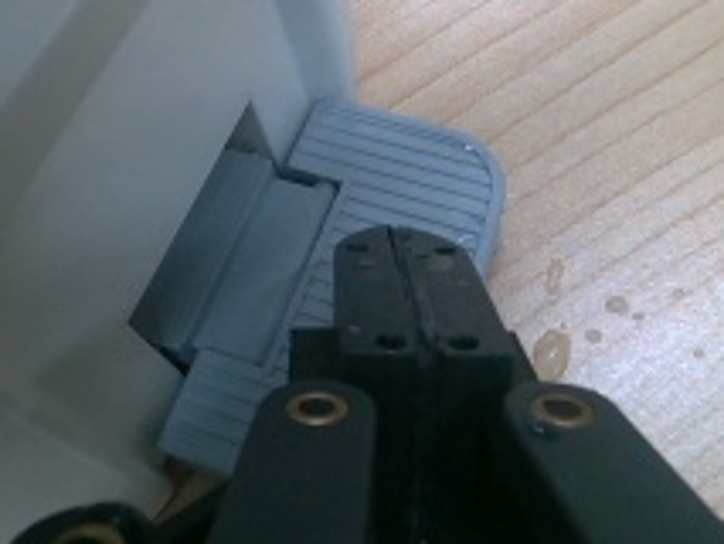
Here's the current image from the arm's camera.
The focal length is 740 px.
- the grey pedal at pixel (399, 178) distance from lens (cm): 12.8
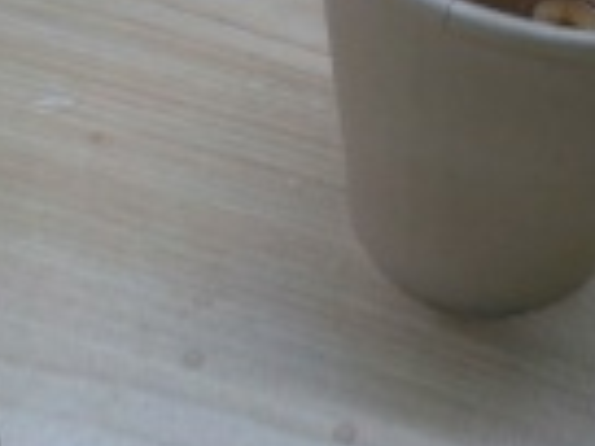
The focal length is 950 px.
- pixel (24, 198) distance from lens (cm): 19.4
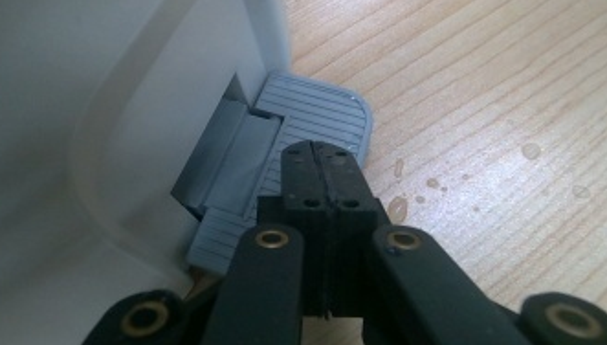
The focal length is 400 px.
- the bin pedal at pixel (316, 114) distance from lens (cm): 12.8
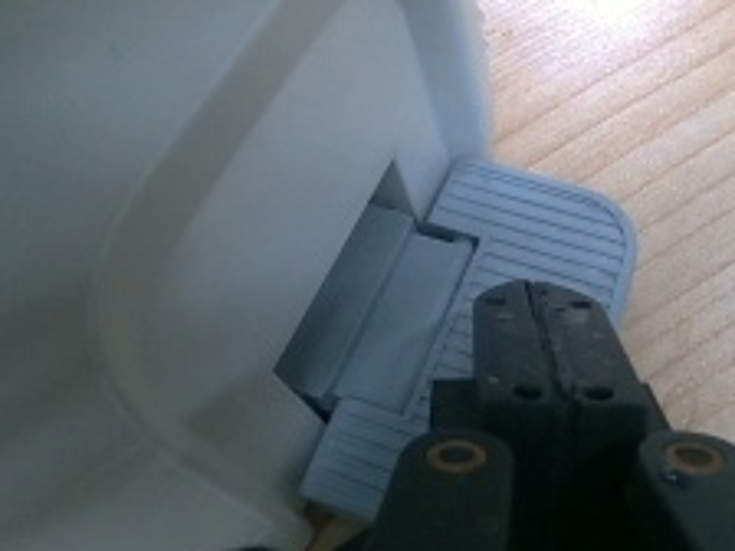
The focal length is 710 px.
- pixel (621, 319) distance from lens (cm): 12.7
